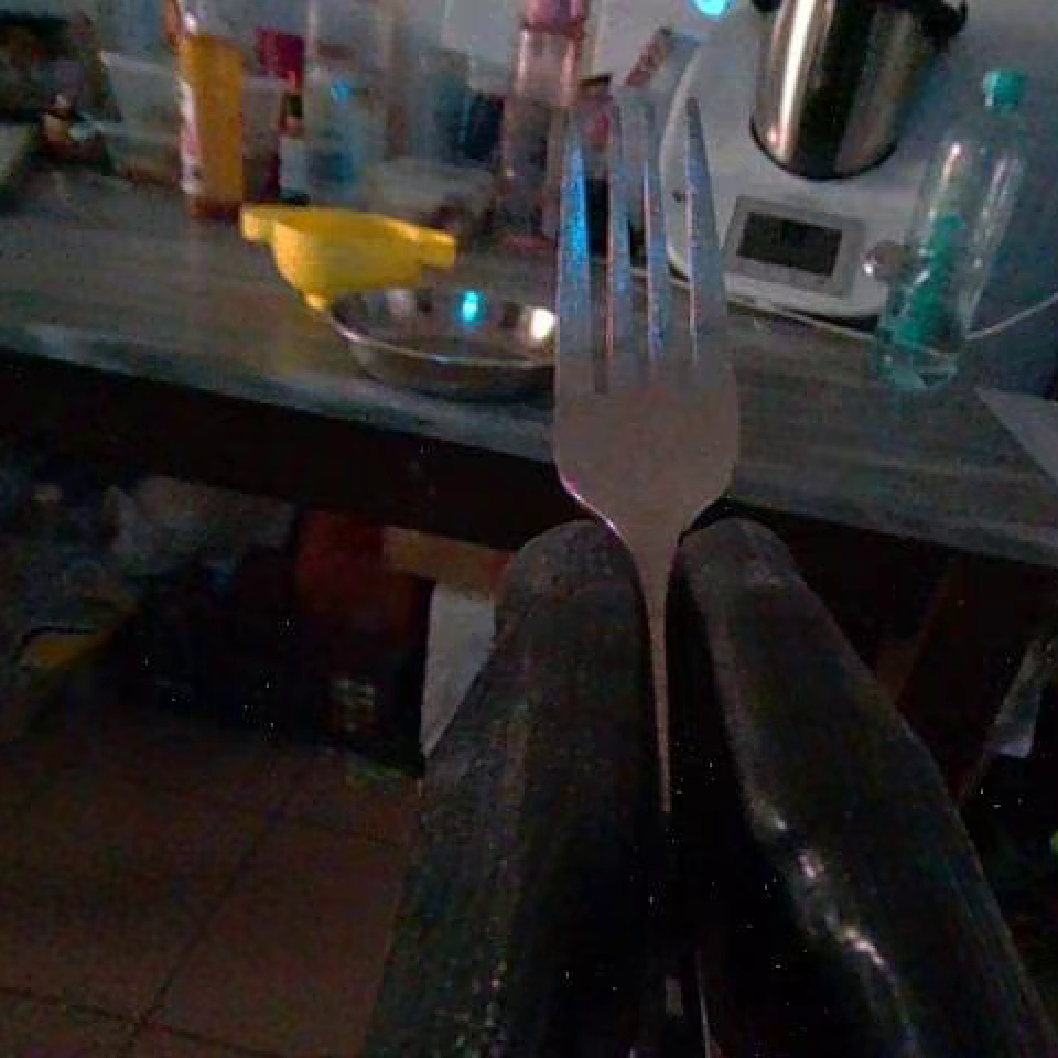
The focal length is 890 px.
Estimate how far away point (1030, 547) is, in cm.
46.4
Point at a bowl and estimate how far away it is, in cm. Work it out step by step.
Location: (327, 252)
Edges: (274, 256), (453, 264)
Size in pixels = sqrt((453 - 274)^2 + (264 - 256)^2) = 179 px
True size: about 11.5 cm
Depth = focal length * true size / size in pixels = 890 * 11.5 / 179 = 57.2 cm
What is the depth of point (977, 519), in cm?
46.8
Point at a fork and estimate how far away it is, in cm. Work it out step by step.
Location: (646, 406)
Edges: (556, 458), (735, 458)
Size in pixels = 735 - 556 = 179 px
True size: about 2.2 cm
Depth = focal length * true size / size in pixels = 890 * 2.2 / 179 = 10.9 cm
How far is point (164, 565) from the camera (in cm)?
111.6
